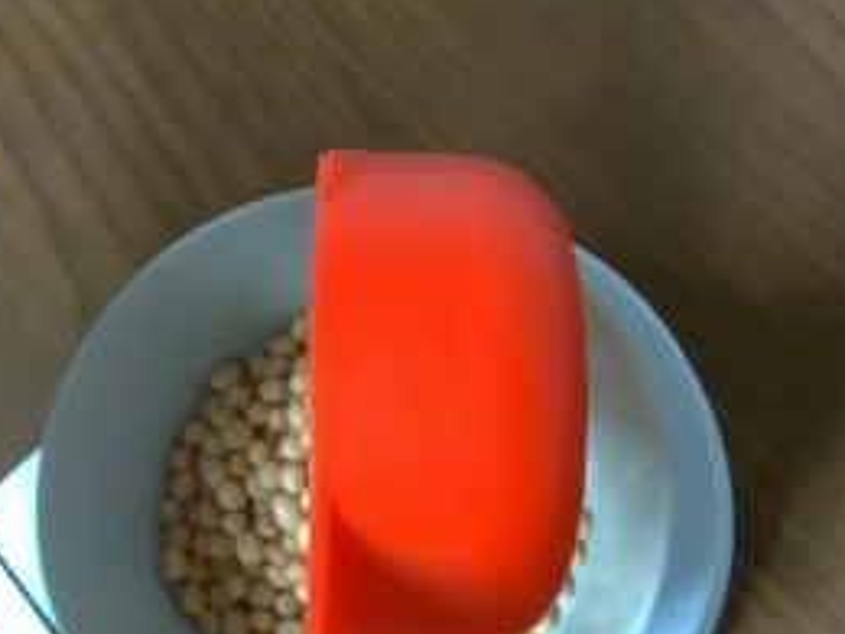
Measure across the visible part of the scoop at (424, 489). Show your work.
True span ~ 2.8 cm
Edge pixels: (310, 487), (580, 494)
Span in pixels = sqrt((580 - 310)**2 + (494 - 487)**2) = 270 px
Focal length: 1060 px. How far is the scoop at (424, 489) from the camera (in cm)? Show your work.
Distance from the camera = focal length * true span / span in pixels = 1060 * 2.8 / 270 = 11.0 cm
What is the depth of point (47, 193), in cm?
31.4
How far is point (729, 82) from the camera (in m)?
0.275
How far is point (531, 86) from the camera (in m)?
0.286
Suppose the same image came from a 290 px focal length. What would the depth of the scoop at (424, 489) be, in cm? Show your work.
Distance from the camera = focal length * true span / span in pixels = 290 * 2.8 / 270 = 3.0 cm
